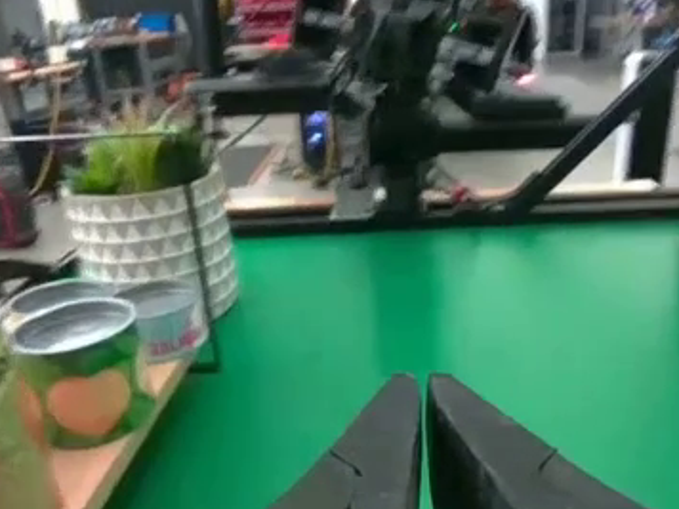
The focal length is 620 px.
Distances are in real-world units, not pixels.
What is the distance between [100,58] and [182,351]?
18.674 ft

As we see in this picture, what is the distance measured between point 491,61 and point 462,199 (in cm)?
24.7

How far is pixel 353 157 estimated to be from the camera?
76.5cm

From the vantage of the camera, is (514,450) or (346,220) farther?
(346,220)

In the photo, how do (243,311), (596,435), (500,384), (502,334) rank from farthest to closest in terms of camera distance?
(243,311) > (502,334) > (500,384) > (596,435)

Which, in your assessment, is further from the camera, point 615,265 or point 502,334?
point 615,265

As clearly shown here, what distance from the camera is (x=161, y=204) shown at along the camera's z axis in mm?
497

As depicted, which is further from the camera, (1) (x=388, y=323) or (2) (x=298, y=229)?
(2) (x=298, y=229)

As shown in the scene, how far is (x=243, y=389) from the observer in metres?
0.446

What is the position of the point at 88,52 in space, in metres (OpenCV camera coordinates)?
(-2.089, -1.682, 5.341)

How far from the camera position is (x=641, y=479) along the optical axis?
323mm

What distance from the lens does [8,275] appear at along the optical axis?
643 mm

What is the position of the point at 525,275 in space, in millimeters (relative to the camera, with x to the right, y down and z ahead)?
(182, 21, 595)

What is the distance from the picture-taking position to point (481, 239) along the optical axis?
695 mm

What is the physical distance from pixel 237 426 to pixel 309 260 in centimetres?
29.6

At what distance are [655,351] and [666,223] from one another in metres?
0.306

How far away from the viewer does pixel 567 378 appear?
1.389ft

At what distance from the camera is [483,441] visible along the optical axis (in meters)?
0.075

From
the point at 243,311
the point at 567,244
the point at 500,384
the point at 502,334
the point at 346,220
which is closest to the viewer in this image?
the point at 500,384

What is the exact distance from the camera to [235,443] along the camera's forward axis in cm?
38.8

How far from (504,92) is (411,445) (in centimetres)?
110.3

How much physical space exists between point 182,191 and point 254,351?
14.1 centimetres

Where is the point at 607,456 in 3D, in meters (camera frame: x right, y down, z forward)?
(0.155, 0.117, 0.344)
